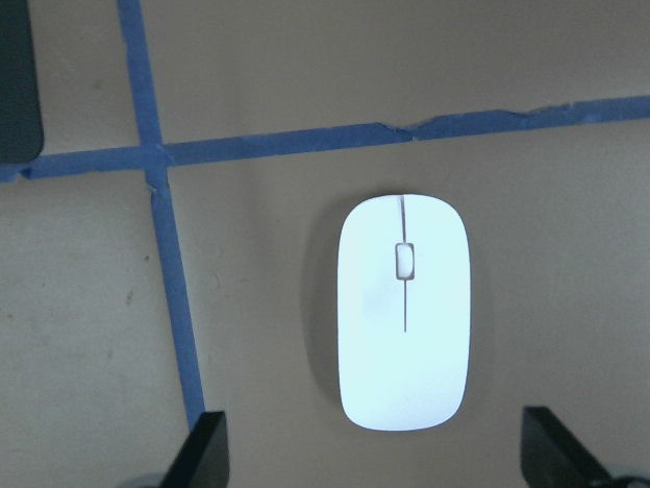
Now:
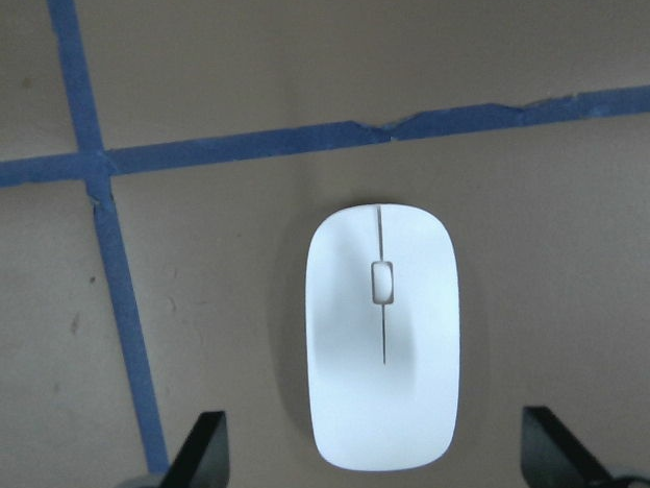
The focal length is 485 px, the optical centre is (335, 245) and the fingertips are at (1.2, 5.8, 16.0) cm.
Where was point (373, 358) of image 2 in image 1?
[395, 327]
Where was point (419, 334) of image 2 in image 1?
[435, 306]
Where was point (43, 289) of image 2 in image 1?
[102, 266]
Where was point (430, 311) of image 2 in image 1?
[446, 286]
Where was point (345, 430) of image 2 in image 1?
[368, 392]
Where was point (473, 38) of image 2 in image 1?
[485, 52]
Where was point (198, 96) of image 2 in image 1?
[247, 98]
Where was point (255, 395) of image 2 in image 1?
[287, 362]
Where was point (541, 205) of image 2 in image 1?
[541, 199]
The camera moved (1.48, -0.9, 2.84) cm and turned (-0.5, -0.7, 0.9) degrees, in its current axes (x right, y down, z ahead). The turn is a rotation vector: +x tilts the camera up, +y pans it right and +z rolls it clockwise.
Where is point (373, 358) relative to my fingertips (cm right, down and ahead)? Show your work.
Match in image 1: (395, 327)
Lens distortion: small
With the camera's turn undone = (395, 327) rotated by (0.5, 0.7, -0.9) degrees = (402, 322)
Shift in y = 322 − 358 = -36 px
Pixels from centre = 322 − 245 = 77 px
Depth = (focal length × move down − pixels from centre × move ahead) / shift = (485 × (-0.9) − 77 × 2.84) / (-36) = (-436.5 − 218.68) / (-36) = -655.18 / (-36) = 18.2 cm
Right of the camera = (x − centre x) × depth / focal length = (373 − 335) × 18.2 / 485 = 1.4 cm
Down from the camera = (y − centre y) × depth / focal length = (358 − 245) × 18.2 / 485 = 4.2 cm
From the fingertips = (right, down, depth) − fingertips = (1.4, 4.2, 18.2) − (1.2, 5.8, 16.0) = (0.2, -1.6, 2.2) cm
Between the fingers? no
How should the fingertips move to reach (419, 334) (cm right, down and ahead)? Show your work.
Match in image 1: (435, 306)
Lens distortion: small
With the camera's turn undone = (435, 306) rotated by (0.5, 0.7, -0.9) degrees = (442, 300)
Shift in y = 300 − 334 = -34 px
Pixels from centre = 300 − 245 = 55 px
Depth = (focal length × move down − pixels from centre × move ahead) / shift = (485 × (-0.9) − 55 × 2.84) / (-34) = (-436.5 − 156.2) / (-34) = -592.7 / (-34) = 17.4 cm
Right of the camera = (x − centre x) × depth / focal length = (419 − 335) × 17.4 / 485 = 3.0 cm
Down from the camera = (y − centre y) × depth / focal length = (334 − 245) × 17.4 / 485 = 3.2 cm
From the fingertips = (right, down, depth) − fingertips = (3.0, 3.2, 17.4) − (1.2, 5.8, 16.0) = (1.8, -2.6, 1.4) cm
Between the fingers? no
